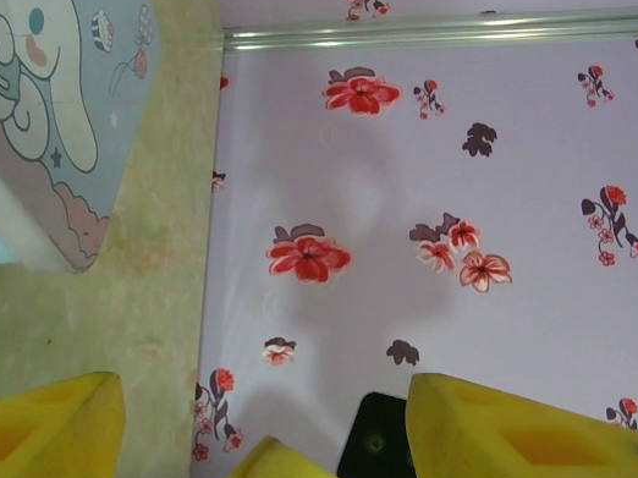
Please find the distance between the tin located at (4, 71) and the gripper's fingertips. Use a full sentence.
Answer: Right now, the tin located at (4, 71) is 9.2 centimetres from the gripper tips.
